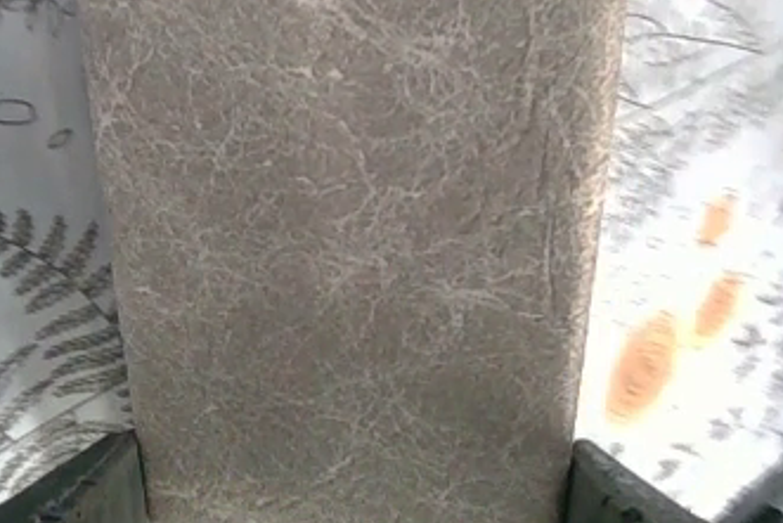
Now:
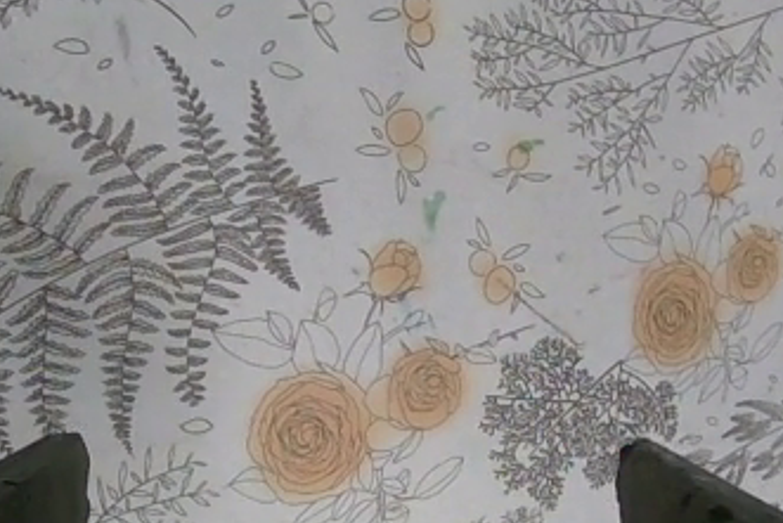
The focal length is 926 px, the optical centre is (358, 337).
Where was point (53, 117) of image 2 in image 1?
out of view
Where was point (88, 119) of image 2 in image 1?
[29, 230]
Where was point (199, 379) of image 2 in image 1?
out of view
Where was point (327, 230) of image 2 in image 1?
hidden
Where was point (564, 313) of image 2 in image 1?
hidden
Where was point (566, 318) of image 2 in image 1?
hidden
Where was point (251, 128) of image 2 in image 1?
hidden
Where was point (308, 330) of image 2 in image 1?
hidden
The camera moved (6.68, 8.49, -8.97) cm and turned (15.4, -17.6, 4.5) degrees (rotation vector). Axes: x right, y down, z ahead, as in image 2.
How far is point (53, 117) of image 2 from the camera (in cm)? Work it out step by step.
In image 1: out of view, so can't triangulate
Estimated depth ~ 24.2 cm
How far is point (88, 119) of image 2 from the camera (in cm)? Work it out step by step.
In image 1: (29, 230)
Lens distortion: small
Corrected for the turn = (29, 230) rotated by (-15.4, 17.6, -4.5) degrees = (329, 495)
Parallax in y = 495 - 119 = 376 px
Pixels from centre = 495 - 337 = 158 px
Depth = (focal length * move down - pixels from centre * move ahead) / parallax = (926 * 8.49 - 158 * (-8.97)) / 376 = (7861.74 - (-1417.26)) / 376 = 9279 / 376 = 24.7 cm
